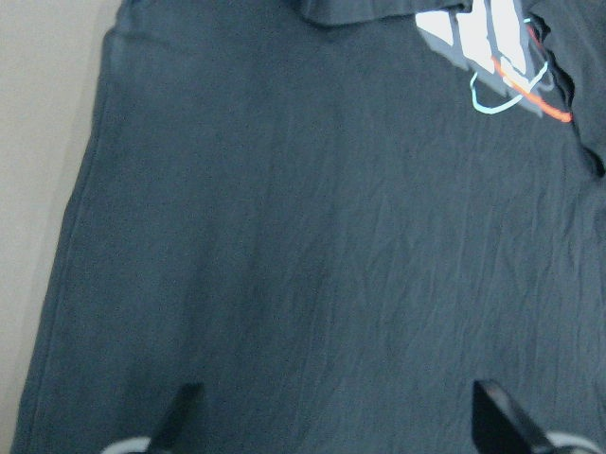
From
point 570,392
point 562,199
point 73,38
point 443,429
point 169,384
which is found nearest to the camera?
point 169,384

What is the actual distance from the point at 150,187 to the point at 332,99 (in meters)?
0.15

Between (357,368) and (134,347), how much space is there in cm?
12.9

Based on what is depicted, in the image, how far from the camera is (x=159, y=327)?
0.728 ft

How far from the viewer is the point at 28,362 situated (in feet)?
0.65

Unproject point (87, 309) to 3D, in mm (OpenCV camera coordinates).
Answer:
(-102, 38, 208)

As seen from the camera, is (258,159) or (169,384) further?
(258,159)

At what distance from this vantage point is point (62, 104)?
240mm

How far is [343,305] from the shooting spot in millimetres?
273

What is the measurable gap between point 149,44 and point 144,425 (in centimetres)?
20.6

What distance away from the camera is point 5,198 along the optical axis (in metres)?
0.21

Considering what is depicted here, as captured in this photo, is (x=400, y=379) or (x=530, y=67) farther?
(x=530, y=67)

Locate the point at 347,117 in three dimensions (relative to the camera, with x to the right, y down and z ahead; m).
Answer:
(0.031, -0.080, 0.315)

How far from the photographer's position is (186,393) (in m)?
0.13

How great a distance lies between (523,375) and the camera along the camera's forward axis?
13.37 inches

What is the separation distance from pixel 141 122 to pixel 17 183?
69 mm

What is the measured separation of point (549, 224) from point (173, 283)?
0.34 metres

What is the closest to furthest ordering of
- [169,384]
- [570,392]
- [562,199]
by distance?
[169,384] → [570,392] → [562,199]

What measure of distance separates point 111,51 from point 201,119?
0.195 ft

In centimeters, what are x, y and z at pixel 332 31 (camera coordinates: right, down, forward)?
(2.2, -14.8, 32.9)

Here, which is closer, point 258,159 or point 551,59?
point 258,159

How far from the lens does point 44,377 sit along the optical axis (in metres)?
0.19

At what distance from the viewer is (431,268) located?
316 mm
